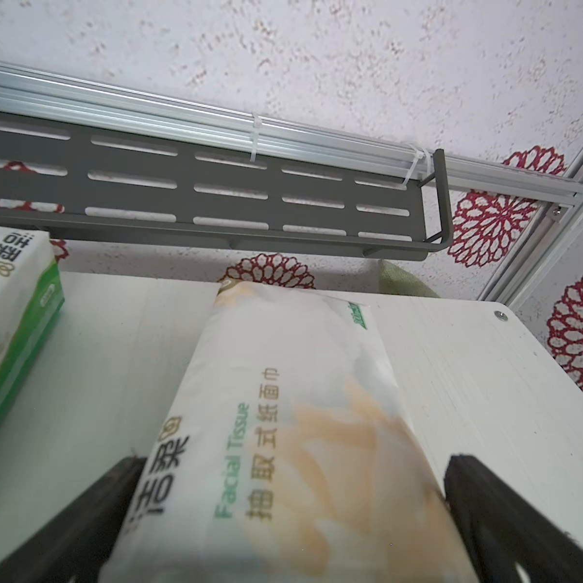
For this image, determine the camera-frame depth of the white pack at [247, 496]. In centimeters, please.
6.6
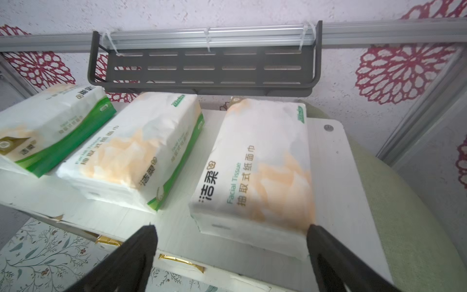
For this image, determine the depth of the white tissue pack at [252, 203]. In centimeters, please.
11.9
